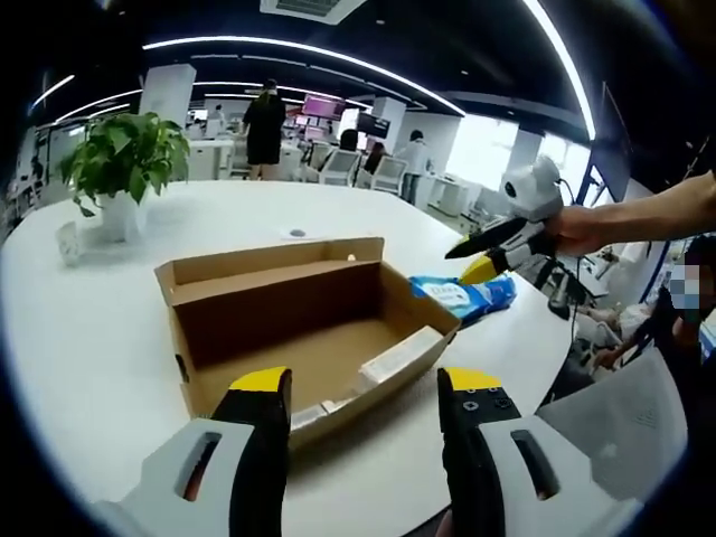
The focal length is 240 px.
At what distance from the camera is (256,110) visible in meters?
2.039

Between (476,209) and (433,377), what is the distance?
4607 millimetres

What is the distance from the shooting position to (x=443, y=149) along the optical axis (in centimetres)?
527.0

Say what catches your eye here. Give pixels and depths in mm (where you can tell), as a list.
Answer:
- small white cup [69,241]
- blue soft packet [464,297]: 438 mm
- potted plant [116,168]
- brown cardboard shoe box [302,324]: 302 mm

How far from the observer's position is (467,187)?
442.2 cm

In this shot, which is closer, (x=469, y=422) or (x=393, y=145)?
(x=469, y=422)

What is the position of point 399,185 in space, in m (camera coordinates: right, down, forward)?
(0.492, -1.207, 3.347)

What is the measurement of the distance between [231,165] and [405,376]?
3.207 m

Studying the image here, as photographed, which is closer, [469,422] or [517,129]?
[469,422]

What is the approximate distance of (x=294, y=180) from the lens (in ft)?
9.338

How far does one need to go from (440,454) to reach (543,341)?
39.2 cm

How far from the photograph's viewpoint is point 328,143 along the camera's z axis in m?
3.114

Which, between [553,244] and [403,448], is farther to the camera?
[553,244]

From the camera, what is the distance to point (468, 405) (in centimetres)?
7.8

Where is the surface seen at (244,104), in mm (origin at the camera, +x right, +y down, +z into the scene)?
(-3175, -4197, 4449)

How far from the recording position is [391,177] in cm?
321.4

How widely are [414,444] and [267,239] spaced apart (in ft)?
1.596

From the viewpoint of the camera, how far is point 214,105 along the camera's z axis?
13.293 ft
